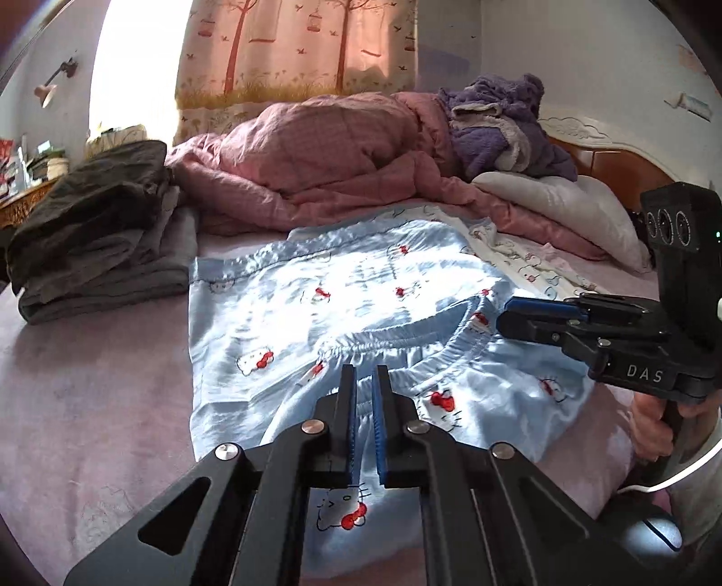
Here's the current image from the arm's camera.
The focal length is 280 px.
distance from camera to the spot at pixel (307, 367):
16.5 centimeters
distance from camera to the pink quilt at (343, 153):
41.5 centimeters
distance from camera to the spot at pixel (154, 338):
19.9 centimeters
distance from camera to the spot at pixel (289, 224):
41.0 centimeters
distance from camera to the spot at pixel (392, 108):
49.8 centimeters
distance from camera to the spot at pixel (580, 383):
13.4 centimeters
further back: the spot at pixel (232, 153) or the spot at pixel (572, 430):
the spot at pixel (232, 153)
range the pink quilt at (343, 153) to the spot at pixel (307, 367):
38.0 centimeters
